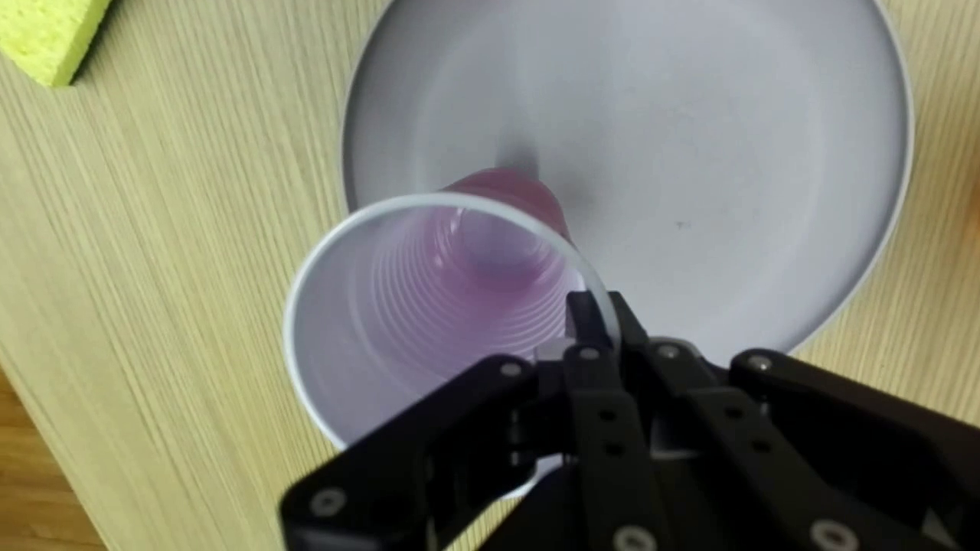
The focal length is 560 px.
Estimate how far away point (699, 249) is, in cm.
28.8
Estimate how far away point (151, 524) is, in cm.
45.5
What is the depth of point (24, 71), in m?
0.301
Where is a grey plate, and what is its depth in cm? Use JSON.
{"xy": [728, 152], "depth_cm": 26.6}
